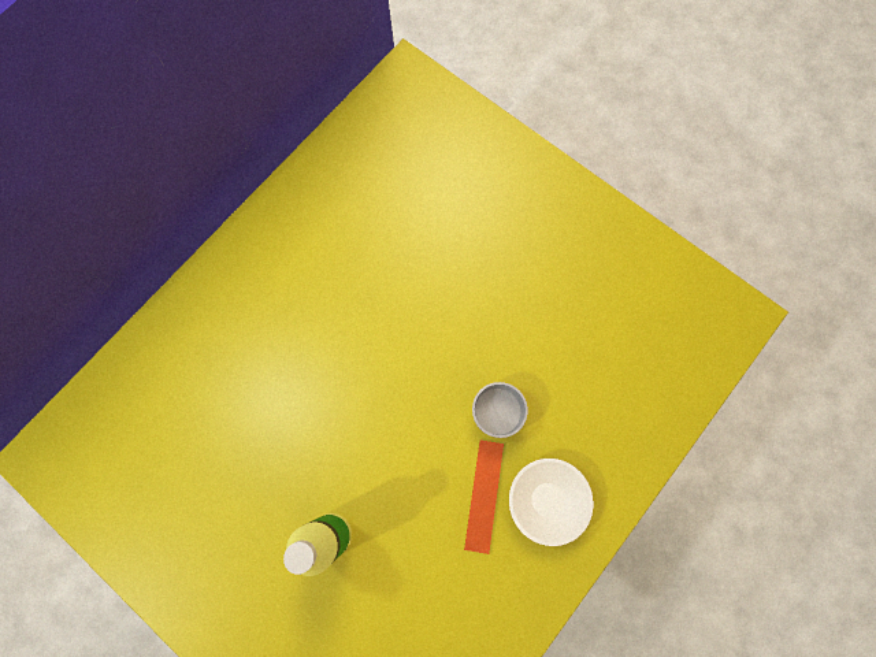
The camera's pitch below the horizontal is 77 deg.
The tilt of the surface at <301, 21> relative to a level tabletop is 90 deg.
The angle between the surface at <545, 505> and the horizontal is 0 deg.
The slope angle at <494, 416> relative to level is 0 deg.
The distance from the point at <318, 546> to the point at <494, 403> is 28.4 cm.
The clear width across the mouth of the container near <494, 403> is 6.4 cm.
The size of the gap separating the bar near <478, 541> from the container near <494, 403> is 0.8 cm.
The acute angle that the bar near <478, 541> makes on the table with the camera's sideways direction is 81 deg.
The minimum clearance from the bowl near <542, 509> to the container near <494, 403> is 4.1 cm.
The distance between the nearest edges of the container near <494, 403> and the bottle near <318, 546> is 20.4 cm.
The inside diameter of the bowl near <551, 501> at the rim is 9.5 cm.
